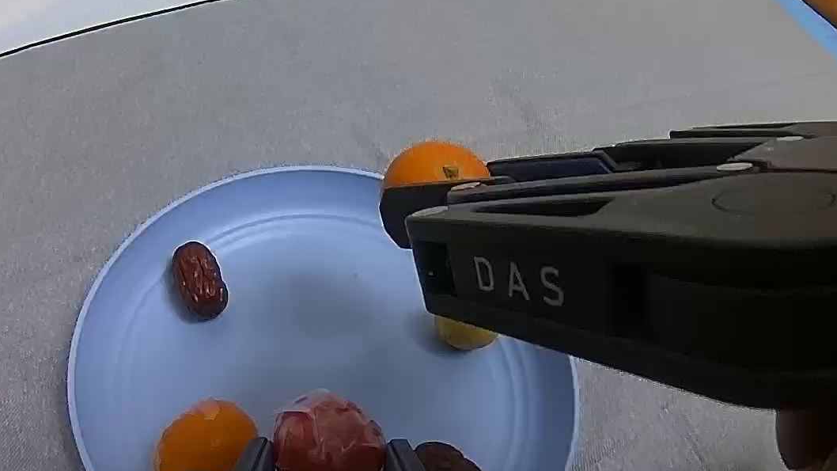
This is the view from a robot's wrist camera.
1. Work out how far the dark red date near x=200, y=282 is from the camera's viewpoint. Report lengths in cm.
approximately 24.2 cm
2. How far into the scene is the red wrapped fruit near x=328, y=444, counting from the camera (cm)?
approximately 14.6 cm
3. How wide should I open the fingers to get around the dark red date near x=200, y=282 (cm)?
approximately 2.1 cm
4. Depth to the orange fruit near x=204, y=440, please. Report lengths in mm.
approximately 192 mm
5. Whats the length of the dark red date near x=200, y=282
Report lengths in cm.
approximately 3.5 cm
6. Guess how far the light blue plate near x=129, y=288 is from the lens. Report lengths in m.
approximately 0.239 m
